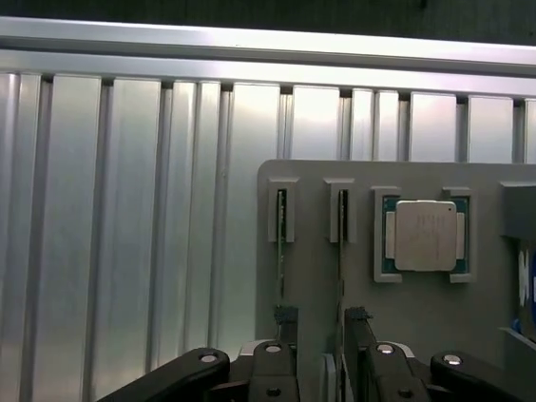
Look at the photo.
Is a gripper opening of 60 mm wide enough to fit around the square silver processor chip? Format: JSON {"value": true}
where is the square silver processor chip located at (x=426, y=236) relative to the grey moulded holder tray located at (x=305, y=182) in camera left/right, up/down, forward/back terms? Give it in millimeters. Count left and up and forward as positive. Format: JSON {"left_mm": -74, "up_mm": -32, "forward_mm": -14}
